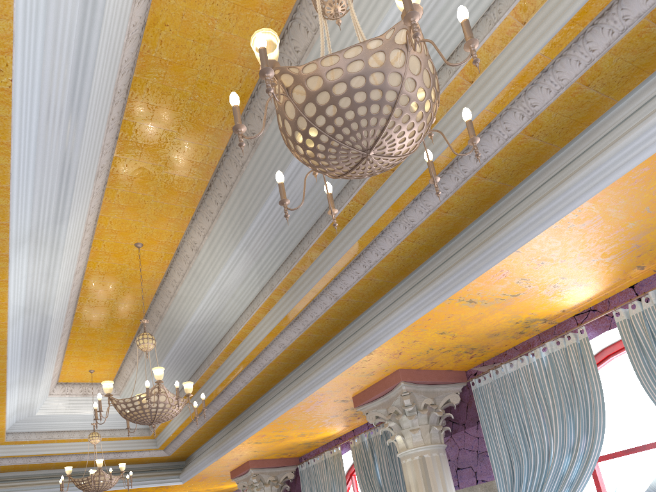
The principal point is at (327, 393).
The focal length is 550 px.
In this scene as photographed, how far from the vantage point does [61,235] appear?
4.94 m

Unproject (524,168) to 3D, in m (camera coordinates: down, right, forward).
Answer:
(-1.66, 1.45, 4.05)

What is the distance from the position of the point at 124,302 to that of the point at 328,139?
5729 millimetres

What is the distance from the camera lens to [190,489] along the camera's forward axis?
12.4 meters

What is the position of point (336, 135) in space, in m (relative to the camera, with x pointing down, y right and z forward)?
(-1.02, 0.03, 2.18)

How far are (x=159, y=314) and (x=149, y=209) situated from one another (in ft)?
6.84

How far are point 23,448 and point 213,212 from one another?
6.66m

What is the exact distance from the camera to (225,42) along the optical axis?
3.94 m

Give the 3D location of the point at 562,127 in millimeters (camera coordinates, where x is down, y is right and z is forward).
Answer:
(-1790, 1574, 3688)

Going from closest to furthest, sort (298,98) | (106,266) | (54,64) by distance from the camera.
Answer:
(298,98) < (54,64) < (106,266)

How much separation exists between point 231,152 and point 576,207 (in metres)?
2.95

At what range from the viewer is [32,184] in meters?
4.23

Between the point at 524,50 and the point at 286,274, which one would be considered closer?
the point at 524,50

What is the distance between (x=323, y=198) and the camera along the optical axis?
485cm

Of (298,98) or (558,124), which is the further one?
(558,124)

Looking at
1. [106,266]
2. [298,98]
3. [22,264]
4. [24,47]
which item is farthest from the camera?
[106,266]

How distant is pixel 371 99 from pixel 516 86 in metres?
1.86

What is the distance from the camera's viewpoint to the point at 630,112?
3.45m

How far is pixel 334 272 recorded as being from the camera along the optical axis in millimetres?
5287

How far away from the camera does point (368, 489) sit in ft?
28.1

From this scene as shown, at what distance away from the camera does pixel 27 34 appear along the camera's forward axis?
3039mm

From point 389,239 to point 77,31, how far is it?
2.65 meters

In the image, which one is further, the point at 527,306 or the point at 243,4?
the point at 527,306
